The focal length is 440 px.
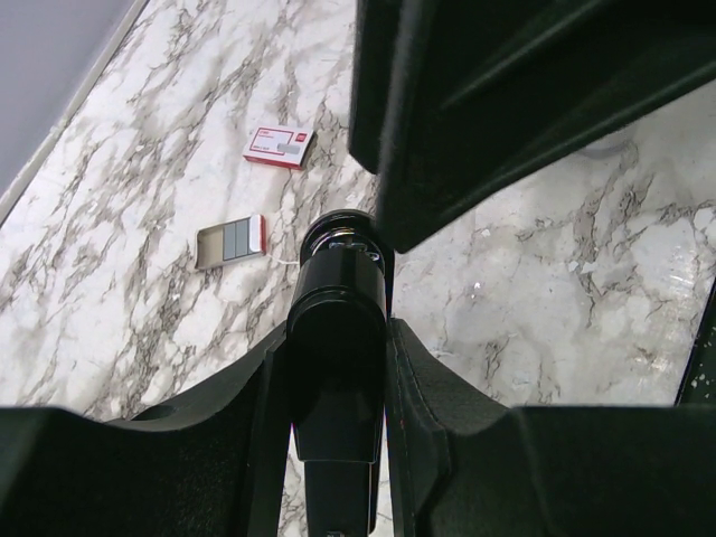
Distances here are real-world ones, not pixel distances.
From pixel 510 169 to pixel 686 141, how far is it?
31.4 centimetres

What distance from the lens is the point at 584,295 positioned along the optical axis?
0.31m

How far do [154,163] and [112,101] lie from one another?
0.469 feet

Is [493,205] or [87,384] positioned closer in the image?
[493,205]

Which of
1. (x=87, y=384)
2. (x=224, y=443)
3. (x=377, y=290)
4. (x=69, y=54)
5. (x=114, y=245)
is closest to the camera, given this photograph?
(x=224, y=443)

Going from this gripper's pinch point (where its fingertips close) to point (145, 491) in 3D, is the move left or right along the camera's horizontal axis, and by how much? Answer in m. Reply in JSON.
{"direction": "left", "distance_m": 0.018}

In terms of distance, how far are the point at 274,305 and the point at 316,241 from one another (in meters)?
0.23

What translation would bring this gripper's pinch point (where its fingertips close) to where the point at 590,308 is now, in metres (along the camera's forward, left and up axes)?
(0.155, -0.166, -0.005)

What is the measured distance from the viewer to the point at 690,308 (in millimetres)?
286

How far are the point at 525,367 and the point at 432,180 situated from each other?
0.803ft

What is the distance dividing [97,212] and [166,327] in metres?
0.18

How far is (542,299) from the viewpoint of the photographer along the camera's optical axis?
12.44 inches

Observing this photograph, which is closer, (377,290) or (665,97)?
(665,97)

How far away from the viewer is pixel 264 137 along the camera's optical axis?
435 millimetres

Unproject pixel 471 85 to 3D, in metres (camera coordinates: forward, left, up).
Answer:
(0.086, -0.022, 0.037)

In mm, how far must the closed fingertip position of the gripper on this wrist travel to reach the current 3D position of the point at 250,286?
264

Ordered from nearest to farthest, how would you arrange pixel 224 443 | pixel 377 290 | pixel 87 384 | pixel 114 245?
pixel 224 443 < pixel 377 290 < pixel 87 384 < pixel 114 245

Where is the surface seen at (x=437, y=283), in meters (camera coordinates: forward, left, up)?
(0.344, -0.059, -0.007)

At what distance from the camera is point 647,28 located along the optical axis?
0.262ft

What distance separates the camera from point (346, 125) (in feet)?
1.38

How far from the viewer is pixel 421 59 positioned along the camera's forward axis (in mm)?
82

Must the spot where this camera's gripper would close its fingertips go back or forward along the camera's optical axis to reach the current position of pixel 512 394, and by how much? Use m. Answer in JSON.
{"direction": "forward", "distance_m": 0.153}

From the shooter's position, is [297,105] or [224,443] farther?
[297,105]

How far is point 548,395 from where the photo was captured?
0.29 metres

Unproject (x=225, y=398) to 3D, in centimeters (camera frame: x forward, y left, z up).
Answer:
(8.1, 2.5, -2.3)

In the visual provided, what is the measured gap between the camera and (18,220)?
0.53 m

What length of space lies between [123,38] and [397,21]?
624 millimetres
